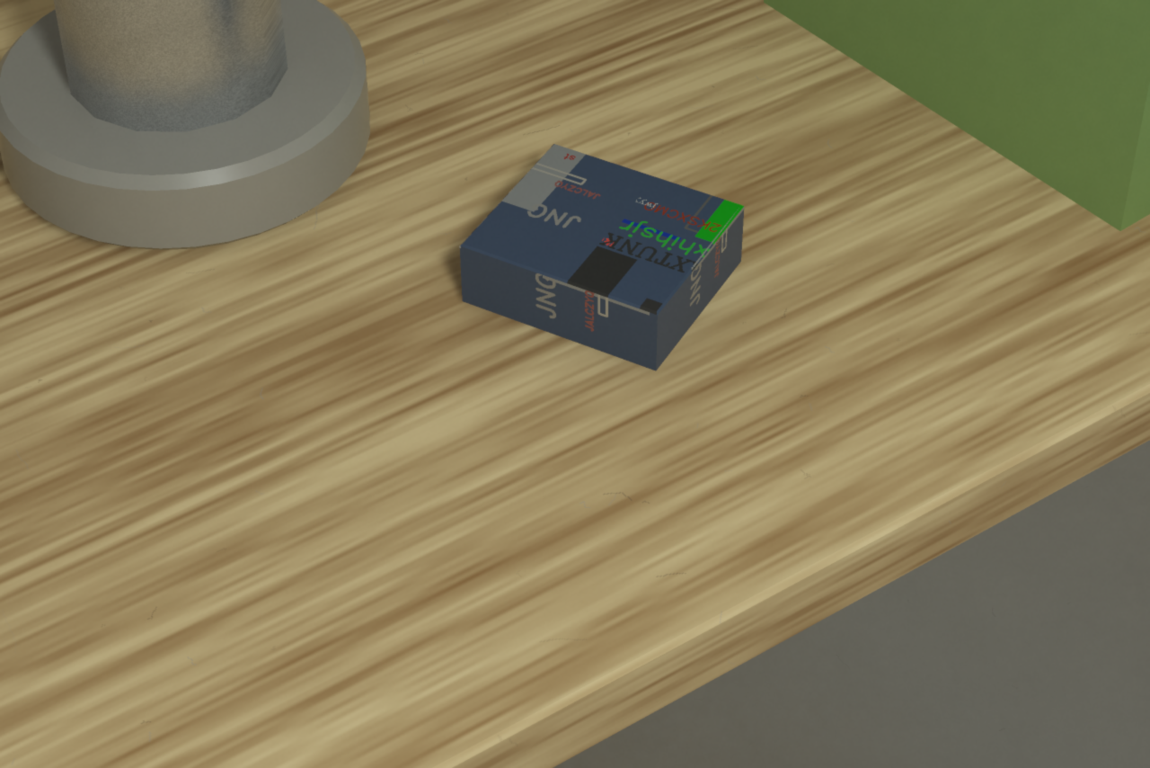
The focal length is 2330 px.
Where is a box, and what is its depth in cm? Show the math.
Location: (602, 255)
Edge pixels: (490, 213), (715, 294)
Apparent size = √((715 - 490)² + (294 - 213)²) = 239 px
Real size ≈ 8.6 cm
Distance = focal length · real size / apparent size = 2330 · 8.6 / 239 = 83.8 cm
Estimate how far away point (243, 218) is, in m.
0.866
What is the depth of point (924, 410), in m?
0.806
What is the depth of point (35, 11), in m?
0.991
